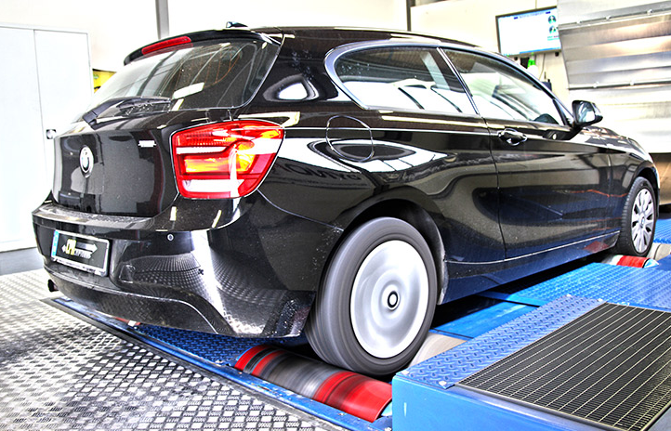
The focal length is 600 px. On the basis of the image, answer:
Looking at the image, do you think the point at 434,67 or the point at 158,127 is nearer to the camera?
the point at 158,127

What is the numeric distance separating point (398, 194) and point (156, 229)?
0.87m

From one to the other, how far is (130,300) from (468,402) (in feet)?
3.84

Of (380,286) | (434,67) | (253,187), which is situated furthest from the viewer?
(434,67)

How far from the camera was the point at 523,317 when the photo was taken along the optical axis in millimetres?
2352

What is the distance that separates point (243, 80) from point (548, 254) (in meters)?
1.91

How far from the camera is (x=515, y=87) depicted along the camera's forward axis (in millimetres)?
3122

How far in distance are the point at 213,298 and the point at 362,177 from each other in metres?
0.65

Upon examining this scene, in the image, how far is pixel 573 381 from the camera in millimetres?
1691

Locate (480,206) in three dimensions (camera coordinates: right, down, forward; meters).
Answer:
(0.63, -0.04, 2.60)

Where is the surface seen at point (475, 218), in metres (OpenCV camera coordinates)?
(0.60, 0.01, 2.57)

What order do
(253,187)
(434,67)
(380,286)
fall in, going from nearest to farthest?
(253,187)
(380,286)
(434,67)

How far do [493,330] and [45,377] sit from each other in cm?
169

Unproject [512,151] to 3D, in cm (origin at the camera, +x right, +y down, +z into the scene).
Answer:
(82, -30, 279)

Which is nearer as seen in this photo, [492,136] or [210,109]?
[210,109]

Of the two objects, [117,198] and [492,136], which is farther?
[492,136]

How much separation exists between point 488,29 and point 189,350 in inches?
384

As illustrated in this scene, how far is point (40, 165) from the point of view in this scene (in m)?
6.75

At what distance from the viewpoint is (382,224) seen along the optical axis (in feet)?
7.16

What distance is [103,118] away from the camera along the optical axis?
2236mm

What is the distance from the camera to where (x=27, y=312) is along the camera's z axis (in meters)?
3.22

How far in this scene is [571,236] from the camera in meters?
3.27

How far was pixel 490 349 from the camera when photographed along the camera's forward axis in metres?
2.00
